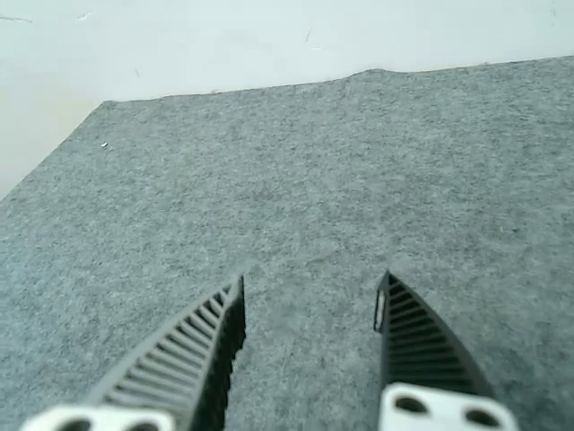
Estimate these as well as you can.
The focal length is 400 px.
Prompt: At what distance from the camera does the spot at pixel (299, 366) appear in cm?
Response: 22.1 cm

Prompt: Can you tell how far the spot at pixel (188, 259) is from the camera in cm?
Response: 30.2 cm

Prompt: Depth estimate for the spot at pixel (485, 304), please. Answer in cm.
Response: 22.1 cm

